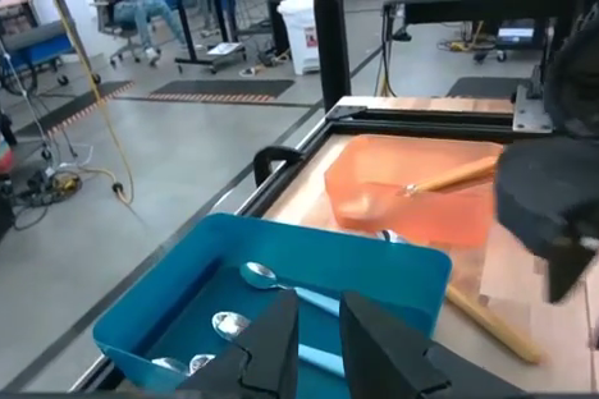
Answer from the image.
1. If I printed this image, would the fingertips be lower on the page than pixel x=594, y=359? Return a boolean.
False
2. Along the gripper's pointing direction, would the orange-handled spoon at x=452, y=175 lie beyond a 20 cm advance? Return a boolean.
True
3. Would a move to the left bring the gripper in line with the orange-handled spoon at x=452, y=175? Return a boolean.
False
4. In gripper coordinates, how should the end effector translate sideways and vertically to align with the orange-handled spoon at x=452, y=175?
Right by 18.5 cm; down by 4.4 cm
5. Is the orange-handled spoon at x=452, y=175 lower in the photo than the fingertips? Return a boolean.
False
